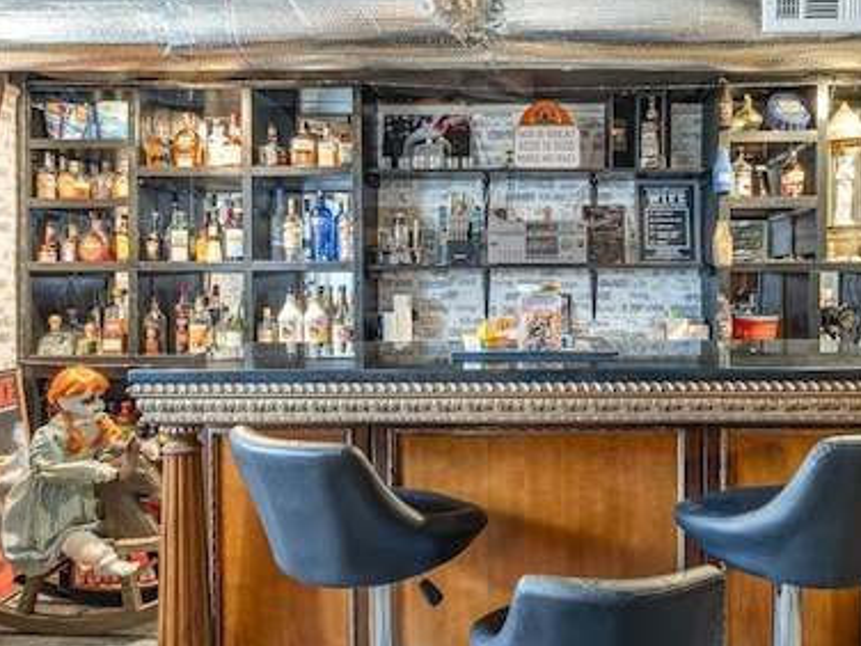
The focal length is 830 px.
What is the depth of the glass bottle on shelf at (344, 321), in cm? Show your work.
Endpoints: (343, 286), (343, 355)
Actual size ≈ 36.3 cm
Apparent size = 355 − 286 = 69 px
Depth = focal length × actual size ÷ apparent size = 830 × 36.3 ÷ 69 = 436.7 cm
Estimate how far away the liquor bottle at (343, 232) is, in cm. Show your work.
Endpoints: (344, 194), (346, 262)
Actual size ≈ 35.5 cm
Apparent size = √((346 − 344)² + (262 − 194)²) = 68 px
Depth = focal length × actual size ÷ apparent size = 830 × 35.5 ÷ 68 = 433.3 cm
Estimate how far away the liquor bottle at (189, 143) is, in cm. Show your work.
Endpoints: (188, 112), (187, 167)
Actual size ≈ 28.4 cm
Apparent size = √((188 − 187)² + (167 − 112)²) = 55 px
Depth = focal length × actual size ÷ apparent size = 830 × 28.4 ÷ 55 = 428.6 cm
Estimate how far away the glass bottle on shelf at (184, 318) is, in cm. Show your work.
Endpoints: (184, 283), (181, 353)
Actual size ≈ 37.1 cm
Apparent size = √((184 − 181)² + (353 − 283)²) = 70 px
Depth = focal length × actual size ÷ apparent size = 830 × 37.1 ÷ 70 = 439.9 cm
